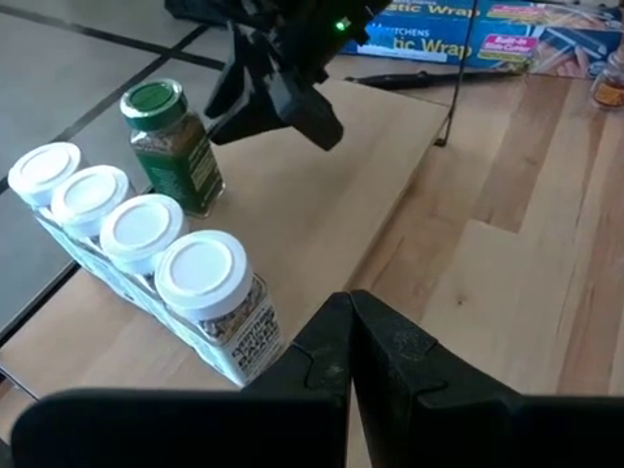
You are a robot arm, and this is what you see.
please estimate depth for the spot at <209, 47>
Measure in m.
It's roughly 2.205 m from the lens.
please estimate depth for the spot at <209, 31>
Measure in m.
It's roughly 2.306 m from the lens.
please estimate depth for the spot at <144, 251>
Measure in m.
It's roughly 0.206 m from the lens.
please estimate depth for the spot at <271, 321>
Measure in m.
It's roughly 0.243 m from the lens.
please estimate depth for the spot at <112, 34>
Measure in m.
It's roughly 2.403 m from the lens.
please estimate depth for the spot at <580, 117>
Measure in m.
It's roughly 0.460 m from the lens.
